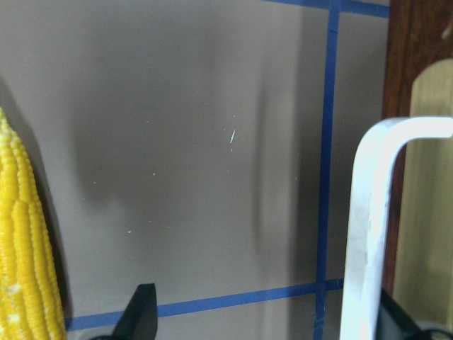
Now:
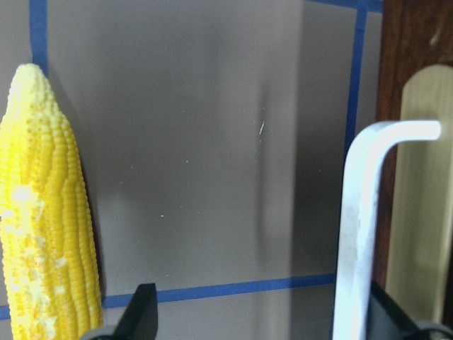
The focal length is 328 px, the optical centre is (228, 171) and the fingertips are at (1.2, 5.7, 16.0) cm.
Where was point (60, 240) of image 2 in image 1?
[12, 265]
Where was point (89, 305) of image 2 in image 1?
[49, 331]
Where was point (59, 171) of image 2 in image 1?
[7, 193]
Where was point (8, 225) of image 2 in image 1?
out of view
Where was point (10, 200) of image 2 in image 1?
out of view
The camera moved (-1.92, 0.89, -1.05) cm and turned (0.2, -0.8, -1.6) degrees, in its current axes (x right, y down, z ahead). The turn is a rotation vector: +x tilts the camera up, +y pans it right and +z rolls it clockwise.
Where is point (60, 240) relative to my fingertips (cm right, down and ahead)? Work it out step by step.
Same point in image 1: (12, 265)
Lens distortion: small
Without the rotation = (12, 265) rotated by (-0.2, 0.8, 1.6) degrees = (16, 259)
Shift in x = 16 − 60 = -44 px
Pixels from centre = 16 − 228 = -212 px
Depth = (focal length × move right − pixels from centre × move ahead) ÷ shift = (328 × (-1.92) − (-212) × (-1.05)) ÷ (-44) = (-629.76 − 222.6) ÷ (-44) = -852.36 ÷ (-44) = 19.4 cm
Right of the camera = (x − centre x) × depth ÷ focal length = (60 − 228) × 19.4 ÷ 328 = -9.9 cm
Down from the camera = (y − centre y) × depth ÷ focal length = (240 − 171) × 19.4 ÷ 328 = 4.1 cm
Offset = (right, down, depth) − fingertips = (-9.9, 4.1, 19.4) − (1.2, 5.7, 16.0) = (-11.1, -1.6, 3.4) cm
Would closing now pinch that exact spot? no
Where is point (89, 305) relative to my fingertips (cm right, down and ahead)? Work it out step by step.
Same point in image 1: (49, 331)
Lens distortion: small
Without the rotation = (49, 331) rotated by (-0.2, 0.8, 1.6) degrees = (50, 326)
Shift in x = 50 − 89 = -39 px
Pixels from centre = 50 − 228 = -178 px
Depth = (focal length × move right − pixels from centre × move ahead) ÷ shift = (328 × (-1.92) − (-178) × (-1.05)) ÷ (-39) = (-629.76 − 186.9) ÷ (-39) = -816.66 ÷ (-39) = 20.9 cm
Right of the camera = (x − centre x) × depth ÷ focal length = (89 − 228) × 20.9 ÷ 328 = -8.9 cm
Down from the camera = (y − centre y) × depth ÷ focal length = (305 − 171) × 20.9 ÷ 328 = 8.5 cm
Offset = (right, down, depth) − fingertips = (-8.9, 8.5, 20.9) − (1.2, 5.7, 16.0) = (-10.1, 2.8, 4.9) cm
Would closing now pinch that exact spot? no
